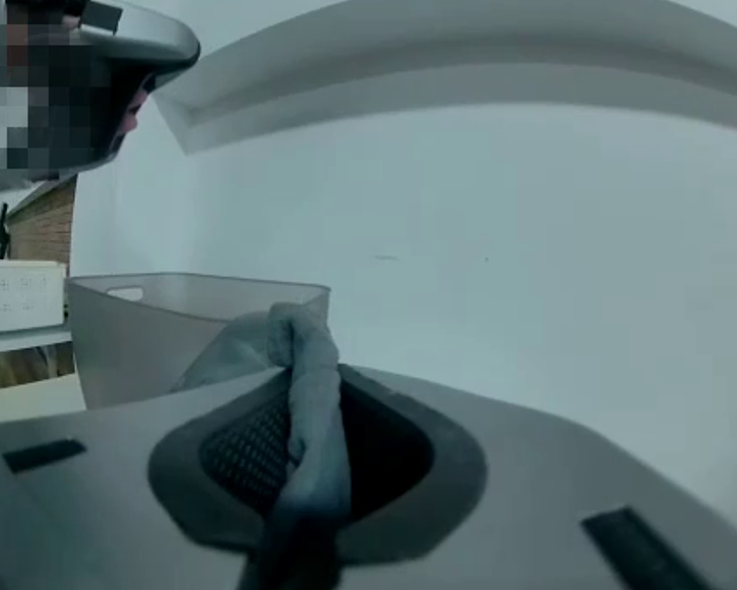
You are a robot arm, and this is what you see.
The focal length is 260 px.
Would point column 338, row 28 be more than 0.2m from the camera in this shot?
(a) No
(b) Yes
b
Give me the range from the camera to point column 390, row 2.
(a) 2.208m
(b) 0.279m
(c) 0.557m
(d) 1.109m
b
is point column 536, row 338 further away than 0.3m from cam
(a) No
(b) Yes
b
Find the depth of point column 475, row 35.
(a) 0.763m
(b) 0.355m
b
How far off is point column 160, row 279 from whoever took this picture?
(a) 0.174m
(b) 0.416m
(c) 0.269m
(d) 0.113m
b
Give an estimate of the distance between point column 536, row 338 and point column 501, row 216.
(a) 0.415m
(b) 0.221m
b
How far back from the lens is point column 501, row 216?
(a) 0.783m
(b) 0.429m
b
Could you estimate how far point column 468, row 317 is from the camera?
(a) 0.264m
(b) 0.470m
b
